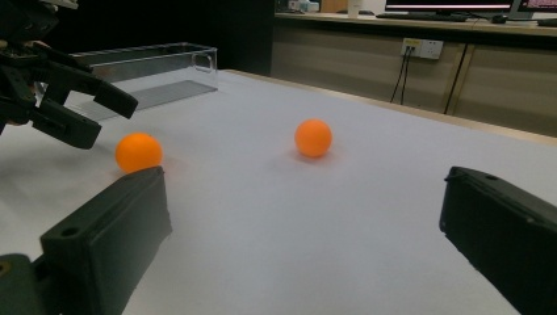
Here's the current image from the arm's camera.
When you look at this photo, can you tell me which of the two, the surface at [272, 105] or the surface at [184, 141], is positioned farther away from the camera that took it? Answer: The surface at [272, 105]
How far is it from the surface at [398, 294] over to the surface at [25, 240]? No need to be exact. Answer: 253mm
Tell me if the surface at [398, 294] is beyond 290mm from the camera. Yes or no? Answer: No
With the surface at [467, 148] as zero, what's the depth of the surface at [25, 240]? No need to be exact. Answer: -131mm
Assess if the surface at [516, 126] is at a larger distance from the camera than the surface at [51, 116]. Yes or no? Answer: Yes
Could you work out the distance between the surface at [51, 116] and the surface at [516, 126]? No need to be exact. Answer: 1632mm
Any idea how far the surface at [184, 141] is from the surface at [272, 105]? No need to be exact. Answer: 163mm
